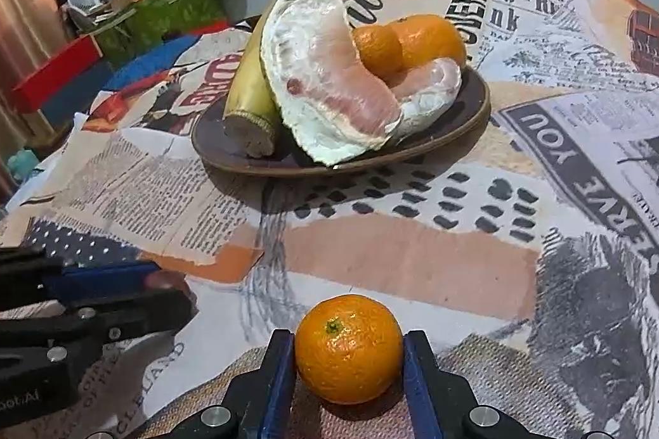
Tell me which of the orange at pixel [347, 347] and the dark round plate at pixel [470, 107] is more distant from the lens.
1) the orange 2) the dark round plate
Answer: 2)
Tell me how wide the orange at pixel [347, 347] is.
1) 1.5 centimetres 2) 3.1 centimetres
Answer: 2)
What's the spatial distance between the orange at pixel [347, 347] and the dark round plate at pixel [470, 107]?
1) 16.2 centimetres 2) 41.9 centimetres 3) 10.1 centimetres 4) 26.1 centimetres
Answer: 1)
